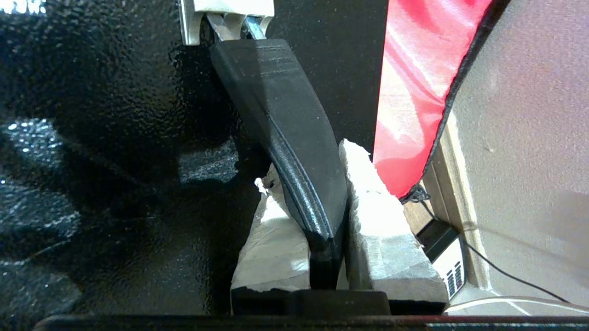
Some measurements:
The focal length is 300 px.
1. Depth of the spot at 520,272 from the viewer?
47.5 cm
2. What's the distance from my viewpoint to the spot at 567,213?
32.6 cm
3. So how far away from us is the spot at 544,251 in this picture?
39.6 cm
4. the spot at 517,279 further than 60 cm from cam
no
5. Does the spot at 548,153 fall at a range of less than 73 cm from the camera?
yes
